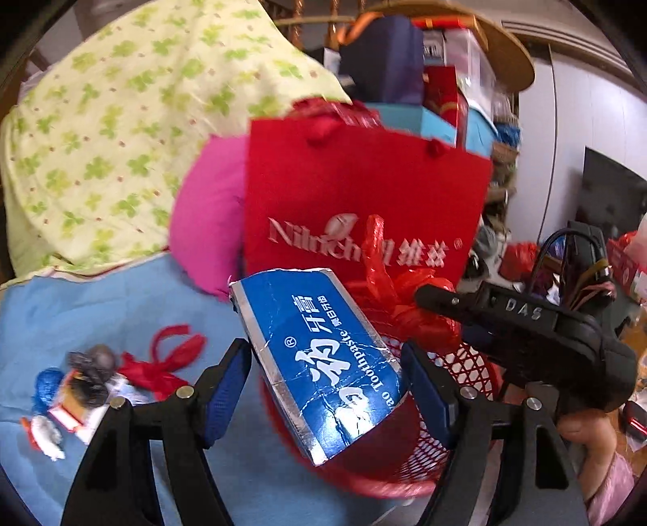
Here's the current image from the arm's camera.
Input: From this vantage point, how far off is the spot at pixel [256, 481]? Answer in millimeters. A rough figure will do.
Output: Approx. 193 mm
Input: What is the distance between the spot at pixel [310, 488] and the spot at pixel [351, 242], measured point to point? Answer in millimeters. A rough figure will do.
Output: Approx. 295 mm
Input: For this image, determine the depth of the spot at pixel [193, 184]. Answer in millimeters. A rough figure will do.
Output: Approx. 494 mm
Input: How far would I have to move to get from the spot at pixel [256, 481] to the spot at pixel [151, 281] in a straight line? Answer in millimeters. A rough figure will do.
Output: Approx. 533 mm
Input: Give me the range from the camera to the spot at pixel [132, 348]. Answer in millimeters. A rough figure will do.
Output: Approx. 322 mm
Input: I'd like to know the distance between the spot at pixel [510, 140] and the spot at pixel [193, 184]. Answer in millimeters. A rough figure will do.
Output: Approx. 1659 mm
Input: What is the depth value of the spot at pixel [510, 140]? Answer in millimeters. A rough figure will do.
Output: Approx. 1015 mm
